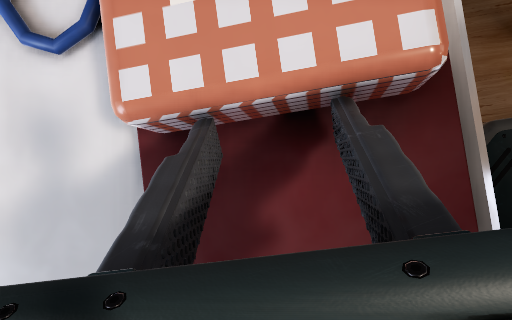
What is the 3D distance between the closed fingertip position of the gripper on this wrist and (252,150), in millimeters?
36

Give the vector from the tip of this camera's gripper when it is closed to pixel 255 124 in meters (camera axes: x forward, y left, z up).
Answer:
(0.032, 0.011, 0.005)

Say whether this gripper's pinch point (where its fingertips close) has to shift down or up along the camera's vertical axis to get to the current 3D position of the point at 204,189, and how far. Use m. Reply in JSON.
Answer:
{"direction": "down", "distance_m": 0.030}

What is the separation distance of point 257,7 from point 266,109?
5.2cm

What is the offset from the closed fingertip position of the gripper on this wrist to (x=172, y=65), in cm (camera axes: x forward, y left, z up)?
(-2.1, 5.1, 2.9)

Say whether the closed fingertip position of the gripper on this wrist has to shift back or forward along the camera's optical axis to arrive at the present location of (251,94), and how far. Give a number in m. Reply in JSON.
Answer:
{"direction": "back", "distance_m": 0.025}

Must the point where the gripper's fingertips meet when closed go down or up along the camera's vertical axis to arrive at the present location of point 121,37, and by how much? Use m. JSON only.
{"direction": "up", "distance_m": 0.045}

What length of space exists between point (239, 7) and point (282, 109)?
58 mm

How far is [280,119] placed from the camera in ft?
0.776

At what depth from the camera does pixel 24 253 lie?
0.943 ft

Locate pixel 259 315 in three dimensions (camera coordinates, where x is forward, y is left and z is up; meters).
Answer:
(0.066, -0.001, -0.027)

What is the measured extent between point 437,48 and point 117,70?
0.153 meters

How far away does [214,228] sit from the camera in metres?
0.241

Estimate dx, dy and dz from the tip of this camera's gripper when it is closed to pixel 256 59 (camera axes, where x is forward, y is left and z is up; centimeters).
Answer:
(-2.8, 1.0, 3.0)

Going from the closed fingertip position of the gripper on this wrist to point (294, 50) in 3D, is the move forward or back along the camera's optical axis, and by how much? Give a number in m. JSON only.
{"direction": "back", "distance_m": 0.031}

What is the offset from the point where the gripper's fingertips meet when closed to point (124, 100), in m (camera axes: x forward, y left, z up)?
(-0.017, 0.076, 0.013)

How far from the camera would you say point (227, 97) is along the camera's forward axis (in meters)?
0.184

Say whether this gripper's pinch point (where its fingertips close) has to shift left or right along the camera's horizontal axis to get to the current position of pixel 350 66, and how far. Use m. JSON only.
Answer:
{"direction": "right", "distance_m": 0.033}

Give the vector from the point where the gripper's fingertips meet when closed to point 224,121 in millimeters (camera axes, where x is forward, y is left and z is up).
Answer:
(16, 29, 6)

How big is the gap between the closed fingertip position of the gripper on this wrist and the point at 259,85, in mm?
34
